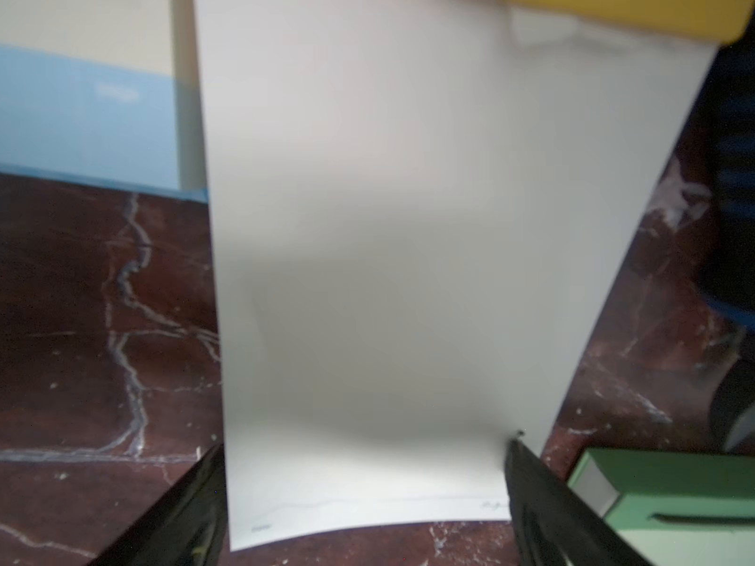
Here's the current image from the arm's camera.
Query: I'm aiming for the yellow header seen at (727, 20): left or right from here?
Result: Right, no doubt.
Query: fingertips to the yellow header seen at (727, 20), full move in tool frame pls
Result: The gripper should go 2.4 inches to the right, 4.0 inches up and 0.2 inches forward.
